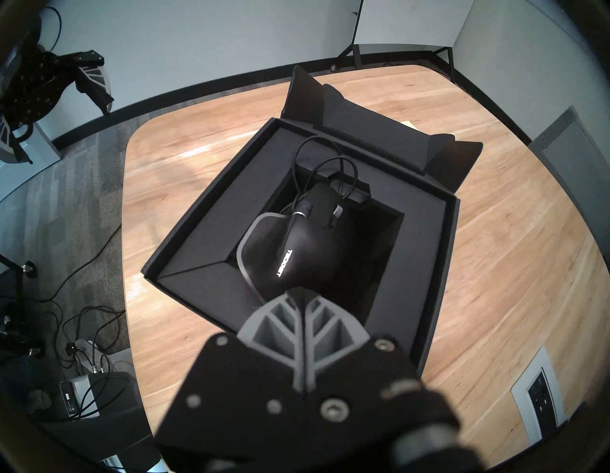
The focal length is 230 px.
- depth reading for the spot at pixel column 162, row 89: 146.2 centimeters
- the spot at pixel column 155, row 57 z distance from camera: 124.2 centimeters
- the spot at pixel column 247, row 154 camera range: 23.0 centimeters
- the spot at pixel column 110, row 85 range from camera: 123.1 centimeters
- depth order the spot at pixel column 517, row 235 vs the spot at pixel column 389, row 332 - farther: the spot at pixel column 517, row 235
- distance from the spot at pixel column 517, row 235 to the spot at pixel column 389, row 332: 44.7 centimeters
